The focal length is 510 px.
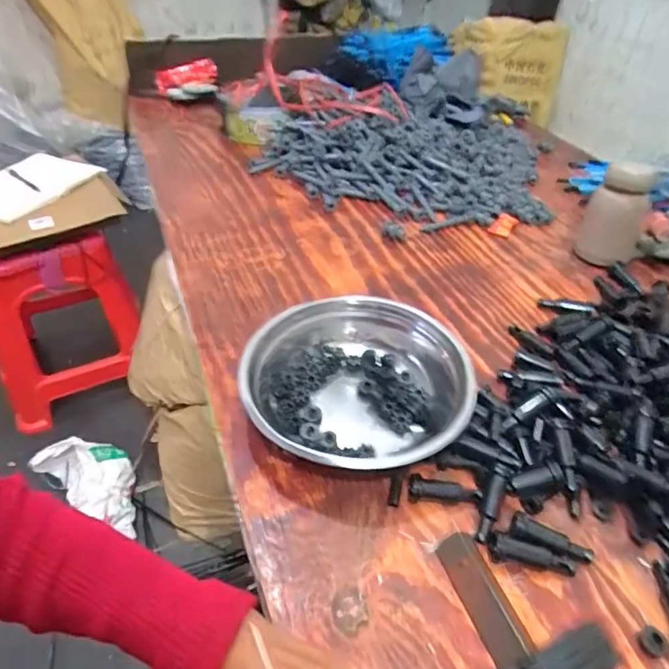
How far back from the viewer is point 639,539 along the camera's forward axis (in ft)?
1.435

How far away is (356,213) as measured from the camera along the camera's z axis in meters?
0.871

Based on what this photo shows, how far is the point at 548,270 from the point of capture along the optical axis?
0.760 metres

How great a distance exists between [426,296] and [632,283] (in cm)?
30.3

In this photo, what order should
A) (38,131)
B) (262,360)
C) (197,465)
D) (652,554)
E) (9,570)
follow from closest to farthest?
(9,570)
(652,554)
(262,360)
(197,465)
(38,131)

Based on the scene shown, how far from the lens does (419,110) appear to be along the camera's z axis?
1.100 metres

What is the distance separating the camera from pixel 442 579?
407 mm

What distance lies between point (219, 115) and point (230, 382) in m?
0.735

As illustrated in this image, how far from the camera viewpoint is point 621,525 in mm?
449

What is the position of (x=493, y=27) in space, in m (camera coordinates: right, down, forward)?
(0.673, -1.297, 2.115)

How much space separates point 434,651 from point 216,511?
872 millimetres

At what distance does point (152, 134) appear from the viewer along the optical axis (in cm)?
114.5

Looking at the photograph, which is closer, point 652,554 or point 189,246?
point 652,554

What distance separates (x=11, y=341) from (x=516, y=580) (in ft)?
4.183

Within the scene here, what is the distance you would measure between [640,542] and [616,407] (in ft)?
0.439

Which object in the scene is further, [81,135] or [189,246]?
[81,135]

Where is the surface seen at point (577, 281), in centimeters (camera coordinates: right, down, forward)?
(36.5, -8.0, 75.3)

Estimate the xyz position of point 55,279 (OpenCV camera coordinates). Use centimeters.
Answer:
(-67.1, -13.2, 123.4)

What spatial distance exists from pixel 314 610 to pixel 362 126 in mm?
904

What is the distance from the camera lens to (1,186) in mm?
1267

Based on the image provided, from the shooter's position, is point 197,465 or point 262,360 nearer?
point 262,360

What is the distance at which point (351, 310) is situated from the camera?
0.581 meters

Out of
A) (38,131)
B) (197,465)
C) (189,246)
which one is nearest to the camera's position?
(189,246)
